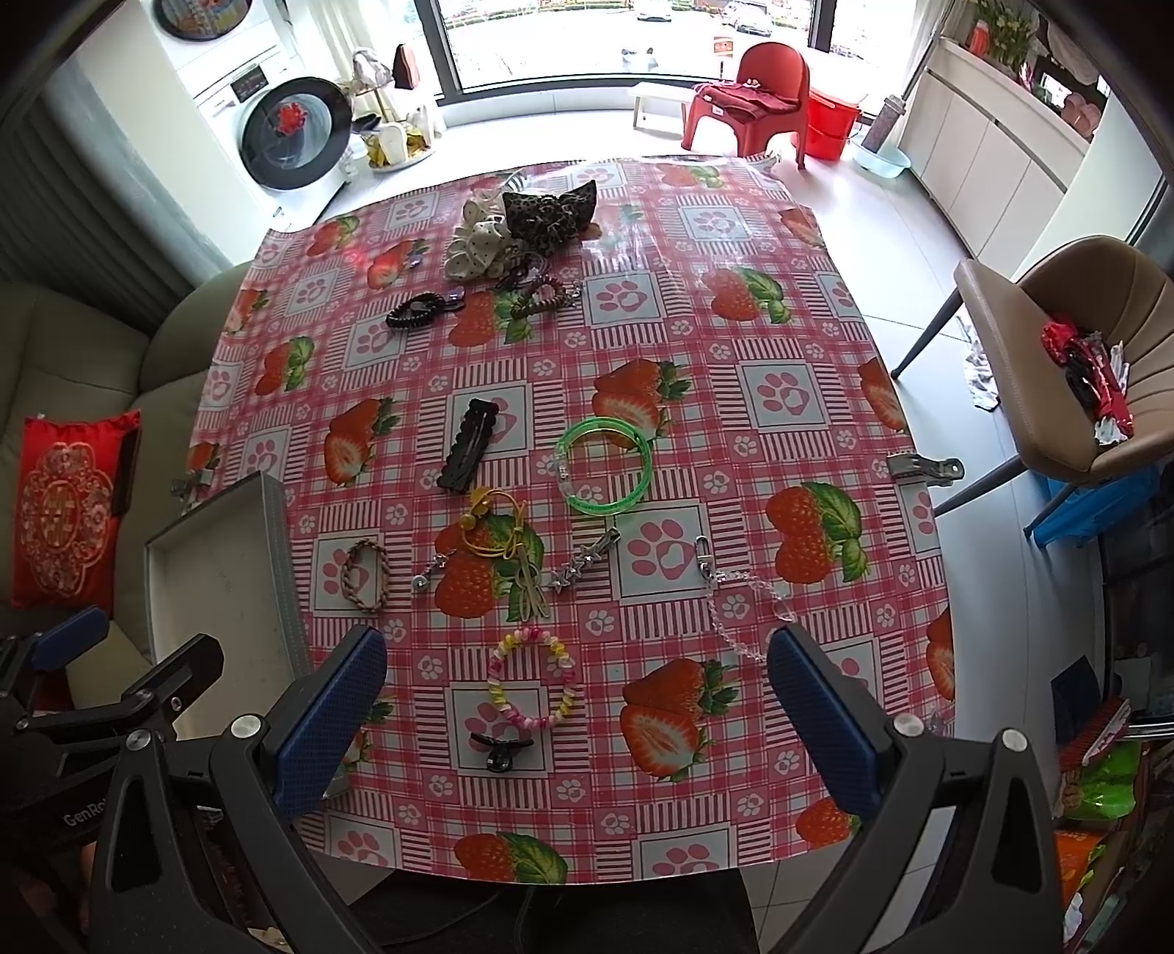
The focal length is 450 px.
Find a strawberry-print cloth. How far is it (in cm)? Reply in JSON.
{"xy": [715, 326], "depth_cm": 38.5}
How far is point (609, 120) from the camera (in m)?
1.511
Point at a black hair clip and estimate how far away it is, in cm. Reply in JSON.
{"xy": [478, 422], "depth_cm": 36.6}
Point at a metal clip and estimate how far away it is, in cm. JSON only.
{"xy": [902, 465], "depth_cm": 32.0}
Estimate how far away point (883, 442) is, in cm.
33.6
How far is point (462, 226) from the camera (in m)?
0.432
